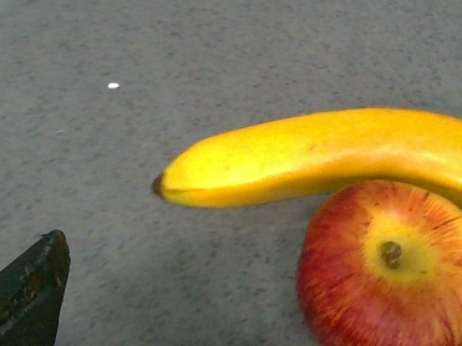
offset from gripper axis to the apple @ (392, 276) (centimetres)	4.8 right, then 5.4 down
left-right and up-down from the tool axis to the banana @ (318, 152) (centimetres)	3.4 right, then 4.9 down
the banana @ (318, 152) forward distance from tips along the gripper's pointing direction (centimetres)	11.3
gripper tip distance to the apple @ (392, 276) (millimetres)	83
